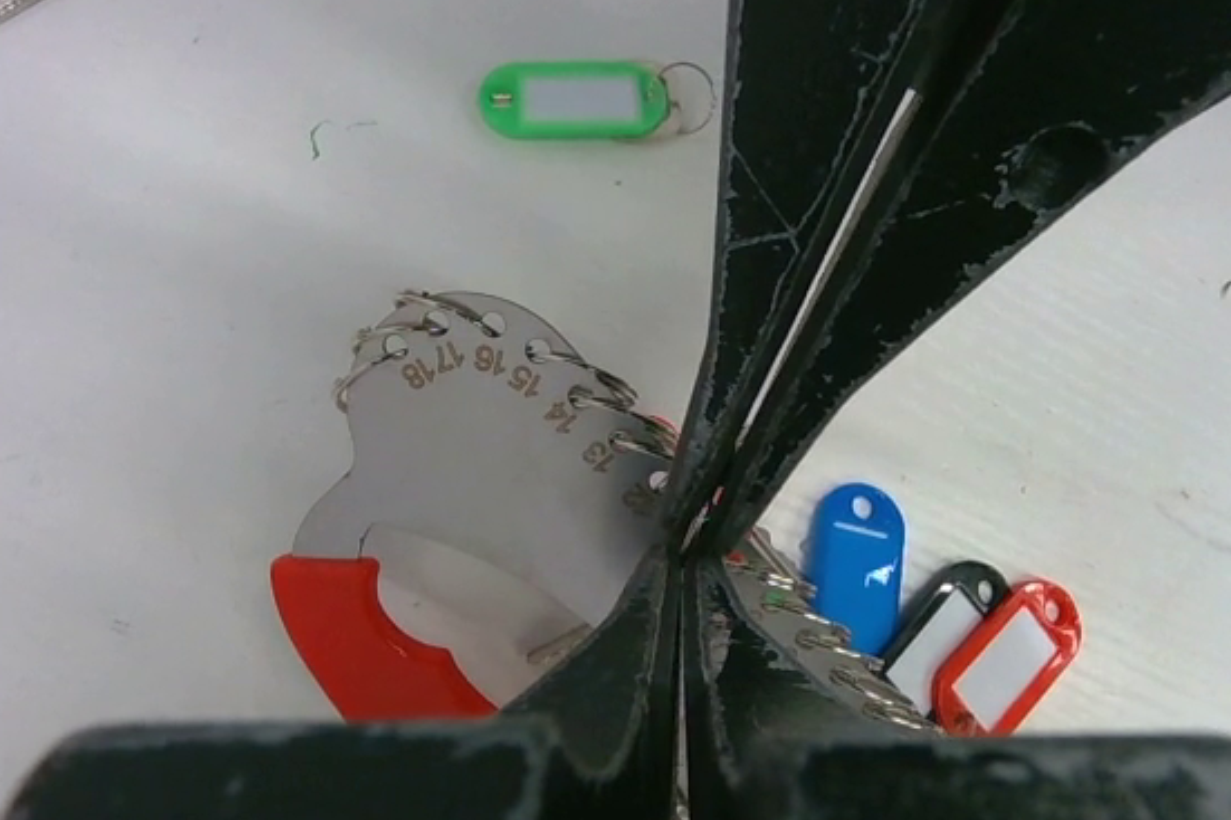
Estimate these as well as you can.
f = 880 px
<question>If the blue tag located at 856,528 were stacked directly on top of the green tag located at 550,99, which way would the blue tag located at 856,528 have to shift sideways in the image: right or left?
[A] right
[B] left</question>
<answer>B</answer>
<question>Which direction, left or right in the image, do you nudge the green tag located at 550,99 to move it farther from the blue tag located at 856,528?
[A] right
[B] left</question>
<answer>B</answer>
<question>If paint floods the photo upward from the bottom, does the green tag located at 550,99 stay clear of it longer than the blue tag located at 856,528?
[A] no
[B] yes</question>
<answer>B</answer>
